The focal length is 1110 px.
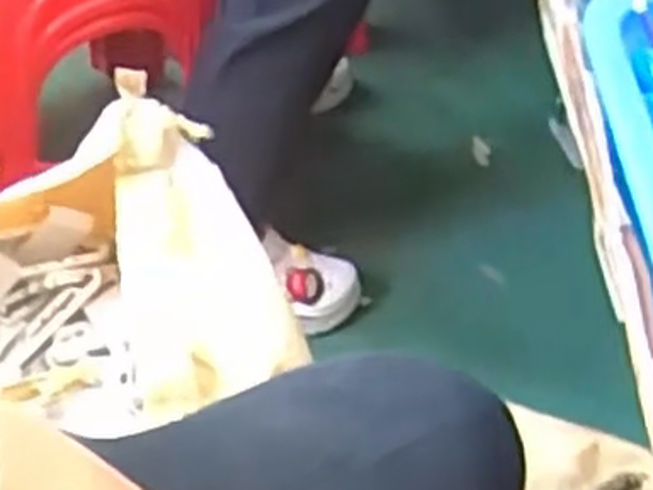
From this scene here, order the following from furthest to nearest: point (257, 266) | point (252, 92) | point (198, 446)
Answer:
point (252, 92) → point (257, 266) → point (198, 446)

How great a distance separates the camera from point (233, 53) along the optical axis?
1072 millimetres

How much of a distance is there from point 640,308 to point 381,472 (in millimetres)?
143

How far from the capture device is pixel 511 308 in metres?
1.418

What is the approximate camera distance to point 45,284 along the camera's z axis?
84.2 cm

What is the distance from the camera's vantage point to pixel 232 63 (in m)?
1.087

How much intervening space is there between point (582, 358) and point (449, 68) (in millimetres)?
452

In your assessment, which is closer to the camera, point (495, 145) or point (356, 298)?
point (356, 298)

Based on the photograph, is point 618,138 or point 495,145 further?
point 495,145

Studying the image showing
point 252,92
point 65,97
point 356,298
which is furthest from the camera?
point 65,97

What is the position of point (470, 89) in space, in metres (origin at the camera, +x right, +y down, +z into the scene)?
(0.202, -0.220, 1.597)

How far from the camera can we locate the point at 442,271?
4.647 ft

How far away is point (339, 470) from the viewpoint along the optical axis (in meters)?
0.526

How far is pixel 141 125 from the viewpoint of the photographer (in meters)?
0.750

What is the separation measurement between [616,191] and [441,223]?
88.6cm

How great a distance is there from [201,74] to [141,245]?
370mm

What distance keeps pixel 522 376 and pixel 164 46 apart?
0.625 meters

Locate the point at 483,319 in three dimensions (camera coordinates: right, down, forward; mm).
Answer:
(198, 94, 1426)

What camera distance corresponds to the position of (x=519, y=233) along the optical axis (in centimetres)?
138.9

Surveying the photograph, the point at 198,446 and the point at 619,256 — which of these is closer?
the point at 619,256

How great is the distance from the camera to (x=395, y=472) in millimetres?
532

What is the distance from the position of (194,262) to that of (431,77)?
0.917m

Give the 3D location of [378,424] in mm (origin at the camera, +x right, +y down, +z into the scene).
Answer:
(25, 89, 552)
